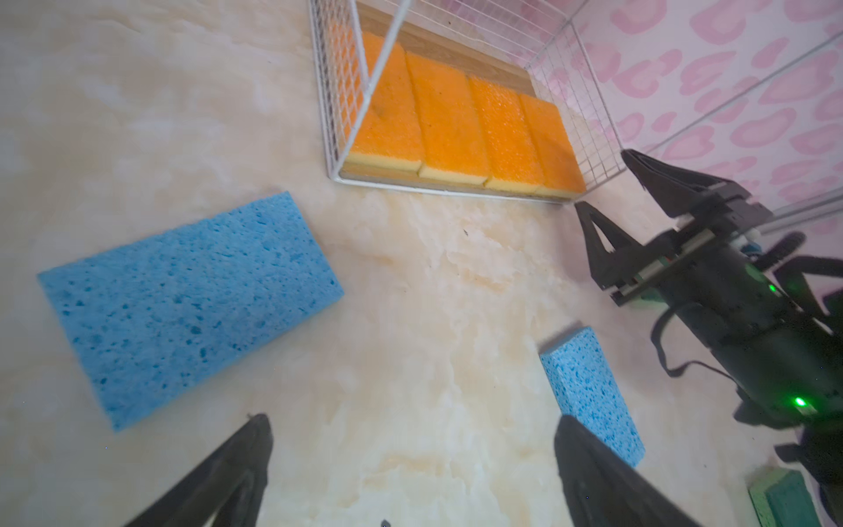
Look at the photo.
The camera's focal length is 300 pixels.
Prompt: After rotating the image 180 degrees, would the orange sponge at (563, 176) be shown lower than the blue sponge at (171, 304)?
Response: yes

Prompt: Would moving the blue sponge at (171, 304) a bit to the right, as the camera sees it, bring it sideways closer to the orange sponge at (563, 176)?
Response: yes

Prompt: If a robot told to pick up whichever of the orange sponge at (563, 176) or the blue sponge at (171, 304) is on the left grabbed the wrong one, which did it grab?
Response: the orange sponge

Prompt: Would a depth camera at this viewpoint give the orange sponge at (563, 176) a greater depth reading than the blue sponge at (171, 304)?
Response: yes

